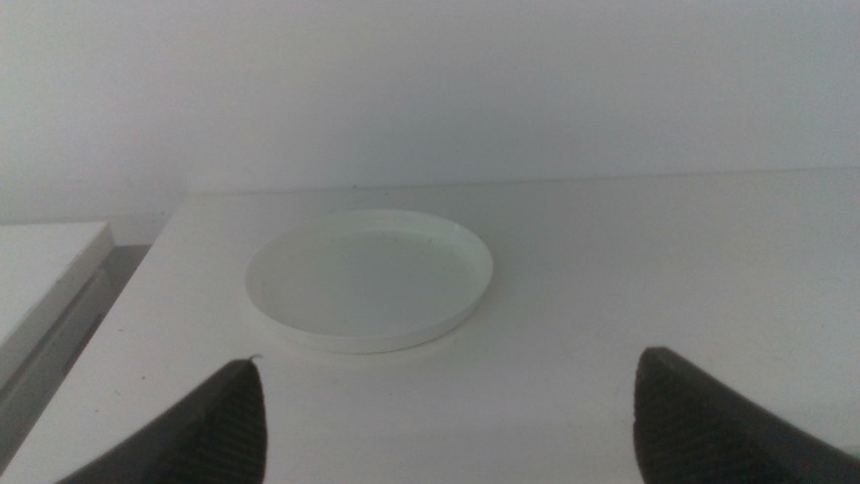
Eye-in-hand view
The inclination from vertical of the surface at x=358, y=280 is 89 deg.
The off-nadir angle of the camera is 61 deg.
